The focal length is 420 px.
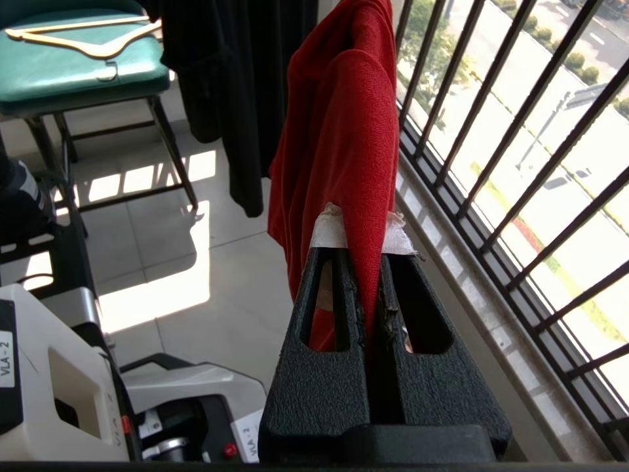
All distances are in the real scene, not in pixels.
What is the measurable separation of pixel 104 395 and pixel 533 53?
1007mm

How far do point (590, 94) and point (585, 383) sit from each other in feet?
2.197

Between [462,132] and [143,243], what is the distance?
44.96 inches

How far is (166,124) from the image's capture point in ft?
4.163

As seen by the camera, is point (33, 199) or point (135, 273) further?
point (135, 273)

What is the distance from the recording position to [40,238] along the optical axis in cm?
64.6

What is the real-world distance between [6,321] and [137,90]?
889 millimetres

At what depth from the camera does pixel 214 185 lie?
1.724m

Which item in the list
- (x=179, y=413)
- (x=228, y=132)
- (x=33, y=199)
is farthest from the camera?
(x=179, y=413)

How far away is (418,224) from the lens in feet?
4.279

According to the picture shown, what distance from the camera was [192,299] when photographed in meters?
1.432

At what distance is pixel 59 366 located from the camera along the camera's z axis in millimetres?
391

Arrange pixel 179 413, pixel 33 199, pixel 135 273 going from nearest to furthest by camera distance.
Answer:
pixel 33 199 → pixel 179 413 → pixel 135 273

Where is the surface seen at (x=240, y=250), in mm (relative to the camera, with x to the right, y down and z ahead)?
(-271, 51, 1555)

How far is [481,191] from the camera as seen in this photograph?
118.3cm

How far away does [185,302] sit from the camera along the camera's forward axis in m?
1.421

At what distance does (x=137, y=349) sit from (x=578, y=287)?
124.3cm

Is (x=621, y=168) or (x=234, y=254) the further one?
(x=234, y=254)

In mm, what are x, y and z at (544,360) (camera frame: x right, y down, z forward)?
(598, 325, 1081)

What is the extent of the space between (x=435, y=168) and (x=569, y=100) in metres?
0.517

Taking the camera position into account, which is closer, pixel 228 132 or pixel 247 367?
pixel 228 132

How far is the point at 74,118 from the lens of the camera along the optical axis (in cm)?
161.6

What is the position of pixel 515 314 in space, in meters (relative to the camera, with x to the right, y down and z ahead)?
(0.554, 0.215, 1.150)
